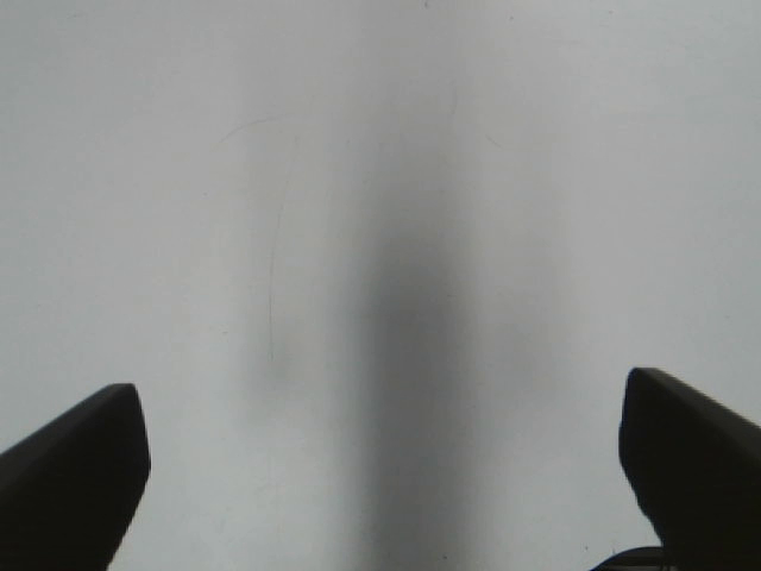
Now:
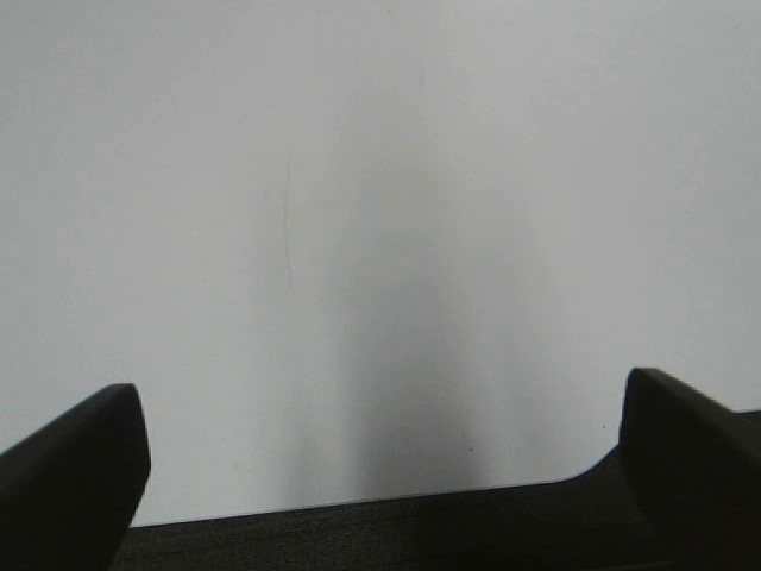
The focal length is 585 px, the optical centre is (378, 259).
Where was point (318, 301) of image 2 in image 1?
[299, 399]
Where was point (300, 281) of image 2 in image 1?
[282, 373]
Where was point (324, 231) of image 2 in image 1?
[314, 315]
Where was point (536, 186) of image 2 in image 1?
[562, 286]
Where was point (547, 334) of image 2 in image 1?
[544, 463]
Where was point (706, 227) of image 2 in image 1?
[739, 357]
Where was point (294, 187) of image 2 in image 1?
[286, 256]
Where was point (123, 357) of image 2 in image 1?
hidden
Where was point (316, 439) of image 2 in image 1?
[284, 547]
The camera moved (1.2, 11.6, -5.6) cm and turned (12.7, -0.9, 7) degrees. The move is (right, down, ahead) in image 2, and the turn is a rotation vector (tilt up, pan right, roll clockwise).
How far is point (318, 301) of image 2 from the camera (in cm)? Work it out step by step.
Same point in image 1: (299, 399)
Lens distortion: small
Without the rotation = (299, 399) rotated by (-12.7, 0.9, -7) degrees = (330, 555)
Parallax in y = 555 − 301 = 254 px
Pixels from centre = 555 − 259 = 296 px
Depth = (focal length × move down − pixels from centre × move ahead) ÷ parallax = (585 × 11.6 − 296 × (-5.6)) ÷ 254 = (6786 − (-1657.6)) ÷ 254 = 8443.6 ÷ 254 = 33.2 cm
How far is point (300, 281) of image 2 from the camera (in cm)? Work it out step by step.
Same point in image 1: (282, 373)
Lens distortion: small
Without the rotation = (282, 373) rotated by (-12.7, 0.9, -7) degrees = (309, 527)
Parallax in y = 527 − 281 = 246 px
Pixels from centre = 527 − 259 = 268 px
Depth = (focal length × move down − pixels from centre × move ahead) ÷ parallax = (585 × 11.6 − 268 × (-5.6)) ÷ 246 = (6786 − (-1500.8)) ÷ 246 = 8286.8 ÷ 246 = 33.7 cm
